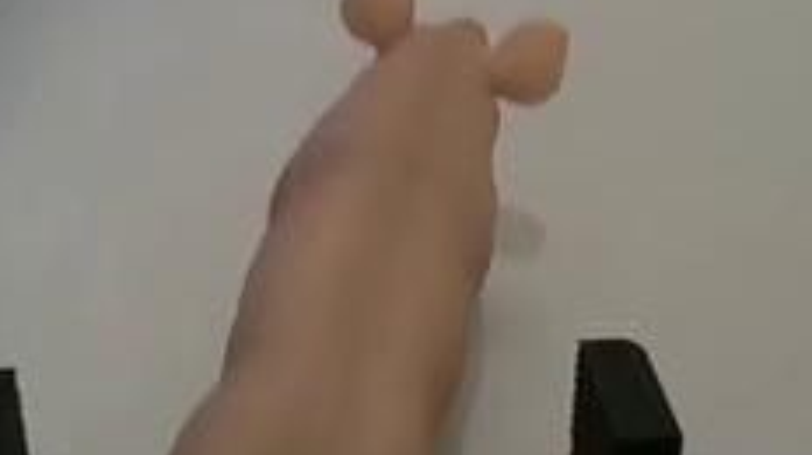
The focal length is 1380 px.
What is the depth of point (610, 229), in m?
0.21
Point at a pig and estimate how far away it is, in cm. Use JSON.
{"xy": [355, 253], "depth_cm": 15.7}
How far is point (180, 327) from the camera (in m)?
0.20
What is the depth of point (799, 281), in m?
0.21
